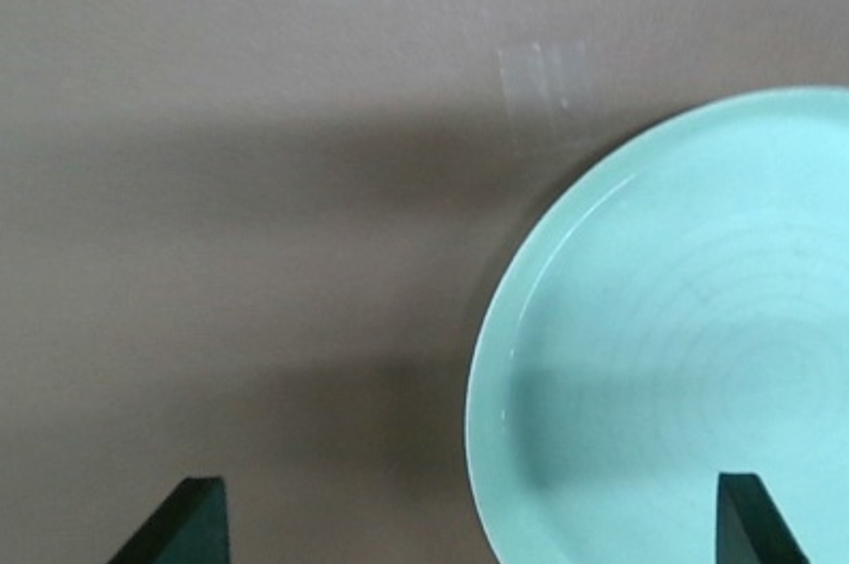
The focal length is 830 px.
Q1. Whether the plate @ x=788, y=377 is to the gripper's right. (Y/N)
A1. Y

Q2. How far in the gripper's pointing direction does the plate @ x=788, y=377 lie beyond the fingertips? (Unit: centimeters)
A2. about 8.6 centimeters

